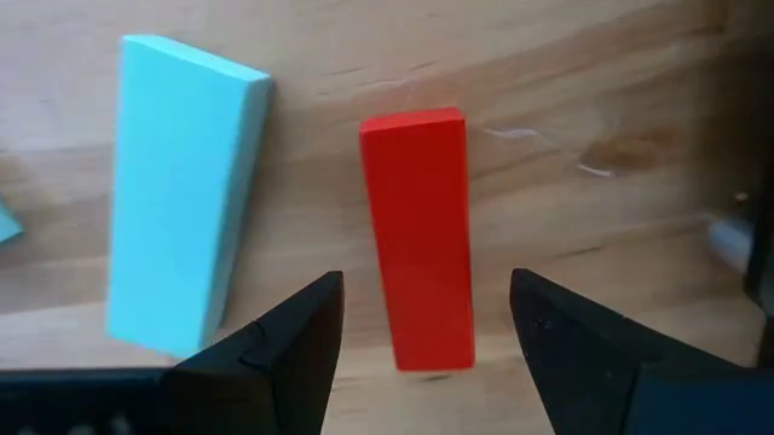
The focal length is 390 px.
- the teal bar at (182, 192) alignment move from the gripper axis: left: 6.7 cm; up: 2.5 cm
- up-down alignment to the red bar at (416, 230), tool frame: up: 1.7 cm
- the red bar at (416, 230) sideways distance from gripper: left: 0.5 cm
